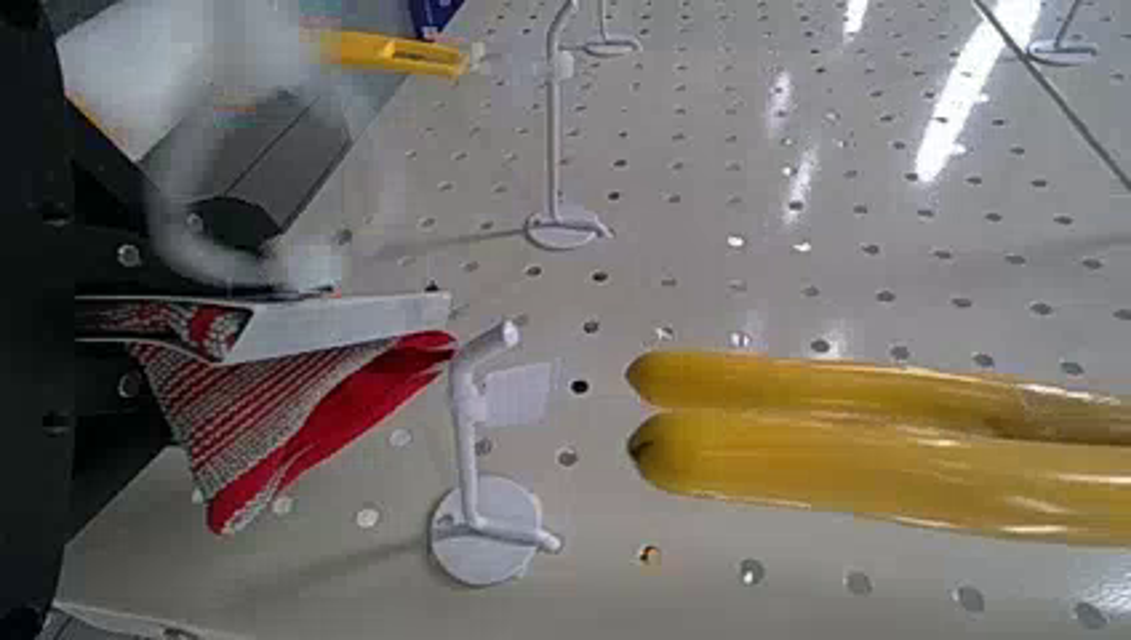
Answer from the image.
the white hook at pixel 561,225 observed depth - 268 mm
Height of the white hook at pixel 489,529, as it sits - 98 mm
